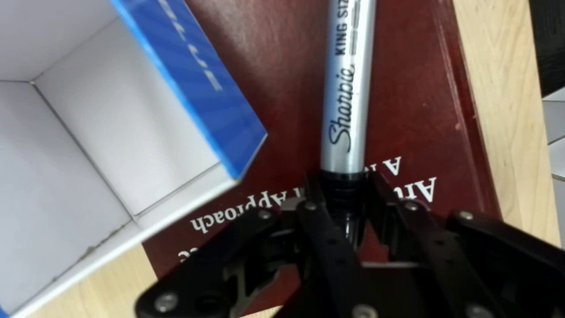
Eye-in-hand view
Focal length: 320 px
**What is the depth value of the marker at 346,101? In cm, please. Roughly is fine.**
Roughly 15 cm from the viewpoint.

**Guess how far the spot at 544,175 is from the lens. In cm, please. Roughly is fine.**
The depth is 21 cm.

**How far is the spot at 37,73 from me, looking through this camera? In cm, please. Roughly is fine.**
I'd say 16 cm.

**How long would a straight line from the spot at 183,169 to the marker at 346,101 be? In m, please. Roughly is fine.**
That's roughly 0.10 m.

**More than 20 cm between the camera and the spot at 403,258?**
no

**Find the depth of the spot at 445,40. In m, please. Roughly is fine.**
0.16 m from the camera.

